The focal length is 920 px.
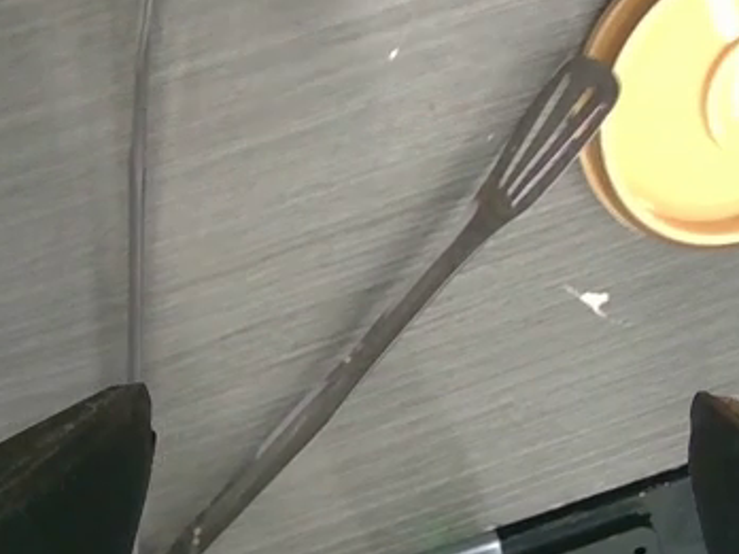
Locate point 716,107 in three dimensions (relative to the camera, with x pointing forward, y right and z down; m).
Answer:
(0.318, 0.123, -0.060)

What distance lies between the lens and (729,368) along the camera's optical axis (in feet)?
1.26

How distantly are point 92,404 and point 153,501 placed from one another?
257mm

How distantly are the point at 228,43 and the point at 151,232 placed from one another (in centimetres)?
7.1

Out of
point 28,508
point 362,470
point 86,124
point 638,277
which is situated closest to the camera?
point 28,508

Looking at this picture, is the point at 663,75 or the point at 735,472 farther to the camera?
the point at 663,75

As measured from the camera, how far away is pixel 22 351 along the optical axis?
0.34m

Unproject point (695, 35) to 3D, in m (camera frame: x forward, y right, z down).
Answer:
(0.305, 0.111, -0.082)

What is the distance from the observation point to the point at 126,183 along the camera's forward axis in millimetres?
315

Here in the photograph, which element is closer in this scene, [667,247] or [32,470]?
[32,470]

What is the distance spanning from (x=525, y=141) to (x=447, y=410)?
117mm

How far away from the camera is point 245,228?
32.8cm

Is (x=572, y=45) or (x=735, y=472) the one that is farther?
(x=572, y=45)

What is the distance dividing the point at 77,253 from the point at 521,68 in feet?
0.54

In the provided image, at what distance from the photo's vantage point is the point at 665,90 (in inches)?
12.33

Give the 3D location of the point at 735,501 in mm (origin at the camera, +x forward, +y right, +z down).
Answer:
(121, 50, 31)

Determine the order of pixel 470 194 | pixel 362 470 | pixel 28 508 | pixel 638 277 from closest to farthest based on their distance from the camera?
pixel 28 508
pixel 470 194
pixel 638 277
pixel 362 470

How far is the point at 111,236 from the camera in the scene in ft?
1.06

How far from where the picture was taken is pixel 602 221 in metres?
0.34

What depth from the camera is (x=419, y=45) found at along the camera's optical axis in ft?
1.00

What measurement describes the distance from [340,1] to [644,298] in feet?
0.55

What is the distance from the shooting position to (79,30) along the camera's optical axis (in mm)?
291

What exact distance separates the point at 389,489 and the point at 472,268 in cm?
10.7
